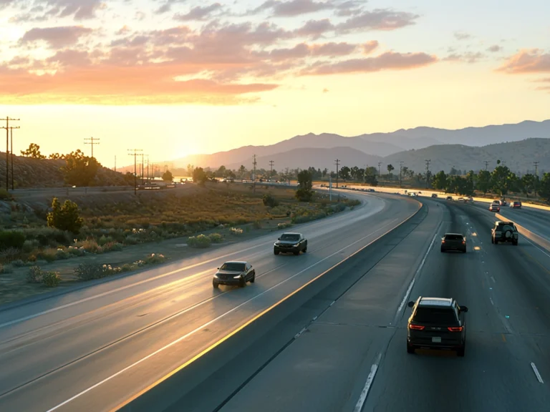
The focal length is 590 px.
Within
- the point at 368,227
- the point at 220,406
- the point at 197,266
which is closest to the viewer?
the point at 220,406

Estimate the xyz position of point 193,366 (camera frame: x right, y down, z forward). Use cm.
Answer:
(-217, 430, 1587)

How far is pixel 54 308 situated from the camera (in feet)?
88.9

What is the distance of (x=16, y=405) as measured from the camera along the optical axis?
48.5 feet

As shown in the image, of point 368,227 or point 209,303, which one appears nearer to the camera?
point 209,303

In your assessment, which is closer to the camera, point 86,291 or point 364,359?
point 364,359

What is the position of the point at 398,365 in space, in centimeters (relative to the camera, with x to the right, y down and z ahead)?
(375, 485, 1782)

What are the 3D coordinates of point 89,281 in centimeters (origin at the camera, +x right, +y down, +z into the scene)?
(-1088, 445, 3511)

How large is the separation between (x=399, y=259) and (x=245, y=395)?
31.4 m

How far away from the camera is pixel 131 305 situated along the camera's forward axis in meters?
27.9

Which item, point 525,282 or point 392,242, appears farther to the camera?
point 392,242

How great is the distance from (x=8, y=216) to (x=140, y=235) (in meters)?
18.4

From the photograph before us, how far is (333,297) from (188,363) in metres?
14.3

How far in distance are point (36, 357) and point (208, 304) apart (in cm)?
979

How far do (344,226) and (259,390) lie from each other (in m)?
63.3

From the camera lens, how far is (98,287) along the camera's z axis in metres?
32.9

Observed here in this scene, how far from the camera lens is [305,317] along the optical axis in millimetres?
24582

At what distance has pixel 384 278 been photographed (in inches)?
1400

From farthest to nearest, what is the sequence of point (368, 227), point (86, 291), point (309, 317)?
point (368, 227) → point (86, 291) → point (309, 317)

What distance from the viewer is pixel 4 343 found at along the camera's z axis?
2097cm

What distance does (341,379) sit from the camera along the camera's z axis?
16514mm

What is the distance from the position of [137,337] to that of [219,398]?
766cm

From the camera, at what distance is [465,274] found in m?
36.8
